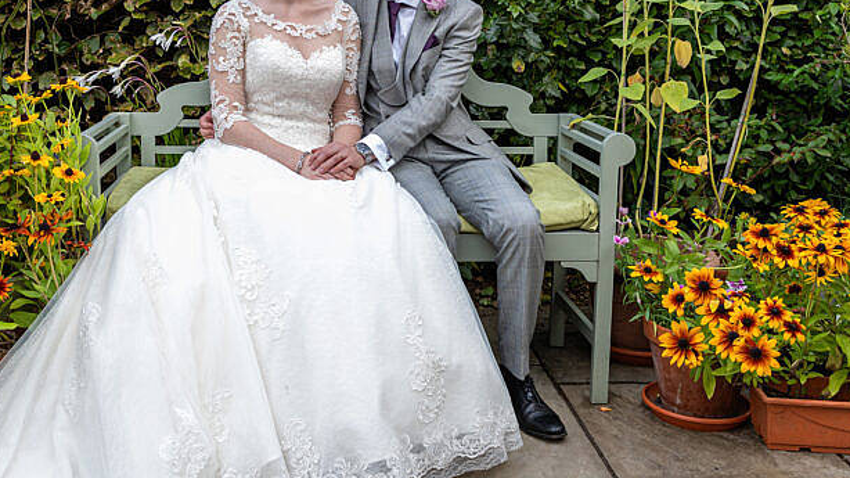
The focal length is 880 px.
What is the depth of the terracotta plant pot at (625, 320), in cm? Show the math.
Opposite edges: (620, 276), (620, 363)
True size ≈ 31.5 cm
Size in the image = 363 - 276 = 87 px
Depth = focal length · true size / size in the image = 880 · 31.5 / 87 = 318.6 cm
